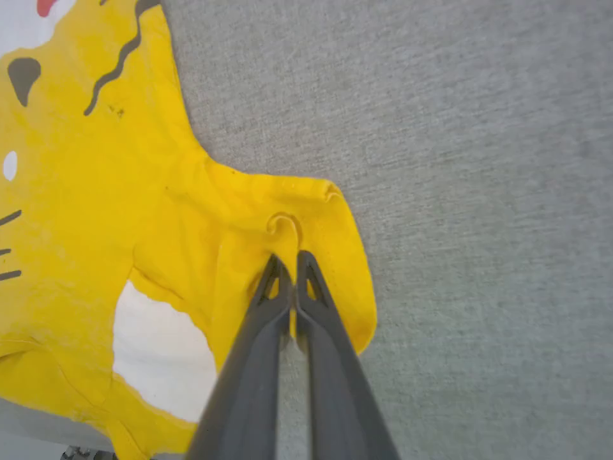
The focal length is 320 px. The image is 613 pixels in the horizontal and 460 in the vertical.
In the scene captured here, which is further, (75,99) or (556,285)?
(75,99)

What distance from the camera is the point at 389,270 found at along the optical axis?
4.30 inches

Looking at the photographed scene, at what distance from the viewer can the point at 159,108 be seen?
0.130 metres

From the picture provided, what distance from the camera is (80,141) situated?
0.149 m

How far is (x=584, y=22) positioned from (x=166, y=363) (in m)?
0.190

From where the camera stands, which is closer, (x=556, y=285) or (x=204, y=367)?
(x=556, y=285)

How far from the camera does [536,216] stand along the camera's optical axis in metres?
0.097

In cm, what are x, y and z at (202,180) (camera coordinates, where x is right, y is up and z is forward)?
(-4.1, 1.9, 12.1)

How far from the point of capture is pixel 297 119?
11.5cm

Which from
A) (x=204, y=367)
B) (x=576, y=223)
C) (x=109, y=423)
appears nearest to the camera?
(x=576, y=223)

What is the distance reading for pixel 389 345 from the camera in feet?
0.364

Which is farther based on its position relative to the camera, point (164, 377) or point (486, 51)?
point (164, 377)

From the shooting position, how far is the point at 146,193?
5.31 inches

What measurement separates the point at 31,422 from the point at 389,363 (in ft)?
0.844

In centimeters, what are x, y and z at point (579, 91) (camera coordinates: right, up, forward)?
(7.7, 3.9, 9.2)

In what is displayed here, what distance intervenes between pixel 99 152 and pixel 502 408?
0.193 metres

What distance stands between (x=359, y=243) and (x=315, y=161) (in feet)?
0.108

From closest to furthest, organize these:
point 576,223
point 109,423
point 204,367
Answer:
1. point 576,223
2. point 204,367
3. point 109,423

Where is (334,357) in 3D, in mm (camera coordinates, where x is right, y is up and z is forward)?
(6, -26, 65)

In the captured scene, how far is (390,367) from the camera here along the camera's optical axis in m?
0.112

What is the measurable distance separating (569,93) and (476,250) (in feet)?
0.169

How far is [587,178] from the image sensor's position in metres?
0.093

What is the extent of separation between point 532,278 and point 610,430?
52mm
